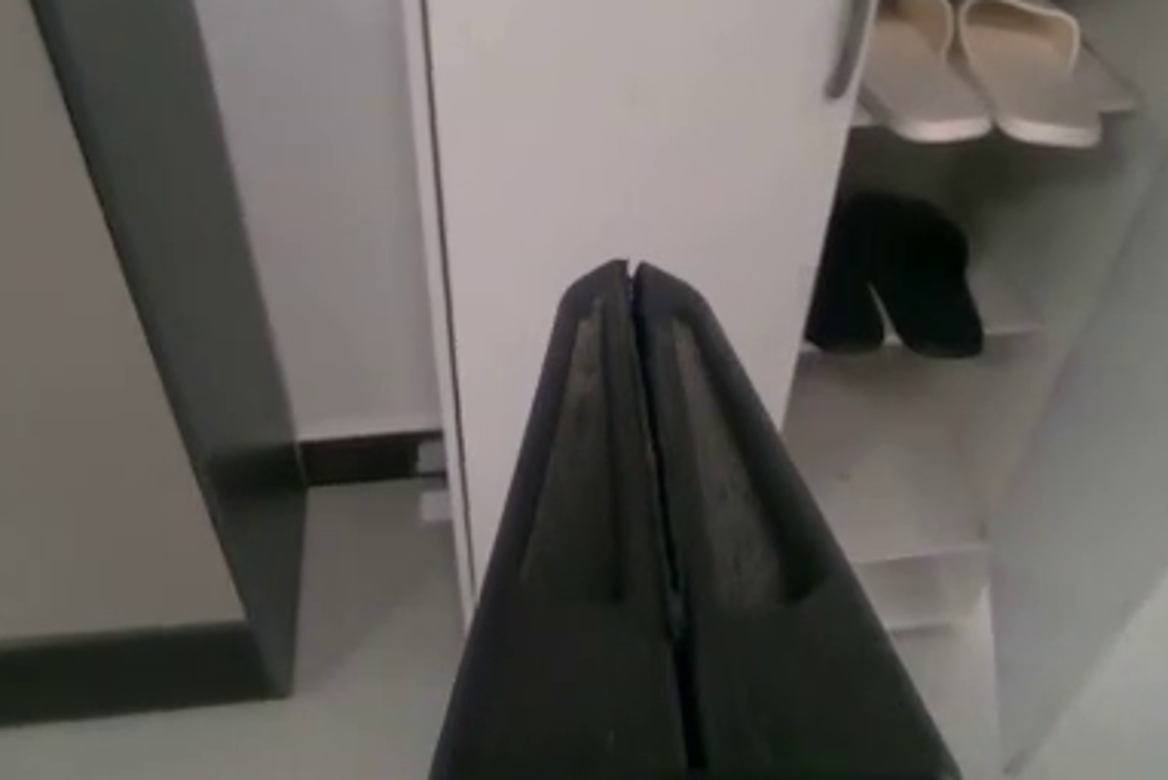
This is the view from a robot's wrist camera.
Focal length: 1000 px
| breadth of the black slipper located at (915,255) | 8.3 centimeters |
